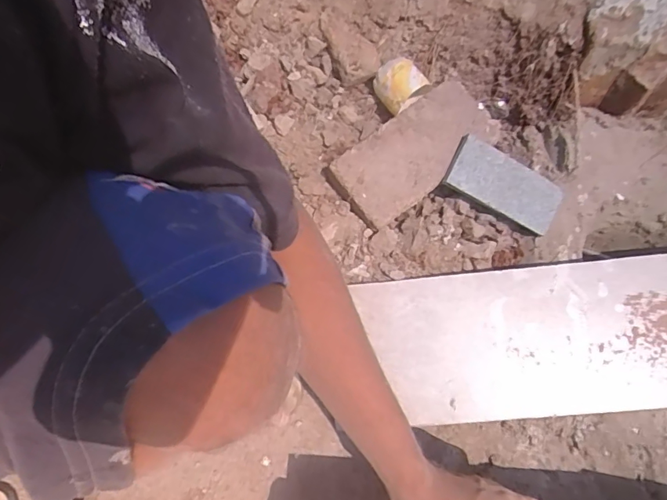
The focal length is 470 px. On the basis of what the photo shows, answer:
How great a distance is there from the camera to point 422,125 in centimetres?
59.7

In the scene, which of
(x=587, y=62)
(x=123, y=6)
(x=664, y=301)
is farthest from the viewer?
(x=587, y=62)

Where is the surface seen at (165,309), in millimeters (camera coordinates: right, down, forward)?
(-51, 18, 142)

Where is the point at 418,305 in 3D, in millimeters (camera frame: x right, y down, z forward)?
(100, 66, 549)

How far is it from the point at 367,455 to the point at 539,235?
375 mm

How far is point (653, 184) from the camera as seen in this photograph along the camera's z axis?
0.65 m

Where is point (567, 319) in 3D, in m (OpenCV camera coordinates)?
(0.266, 0.079, 0.530)

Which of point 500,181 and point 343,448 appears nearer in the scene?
point 343,448

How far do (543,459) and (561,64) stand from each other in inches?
19.50

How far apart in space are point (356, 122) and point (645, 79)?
38.0 centimetres

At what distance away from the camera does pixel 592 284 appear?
52.9cm

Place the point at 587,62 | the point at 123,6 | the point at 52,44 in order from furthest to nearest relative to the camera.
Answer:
the point at 587,62 > the point at 123,6 > the point at 52,44

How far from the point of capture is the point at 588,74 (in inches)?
24.40

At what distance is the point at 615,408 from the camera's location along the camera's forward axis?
0.51m

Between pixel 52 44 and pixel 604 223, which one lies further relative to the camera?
pixel 604 223

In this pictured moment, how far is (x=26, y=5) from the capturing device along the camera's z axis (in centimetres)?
13.1

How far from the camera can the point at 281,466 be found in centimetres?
53.0

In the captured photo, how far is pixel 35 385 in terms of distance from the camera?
0.14m

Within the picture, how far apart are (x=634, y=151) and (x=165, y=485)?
0.75 m

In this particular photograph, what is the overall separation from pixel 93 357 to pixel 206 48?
14.0 cm

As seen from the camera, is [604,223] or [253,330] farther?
[604,223]

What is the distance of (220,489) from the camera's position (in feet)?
1.71

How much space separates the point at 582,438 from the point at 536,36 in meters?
0.51
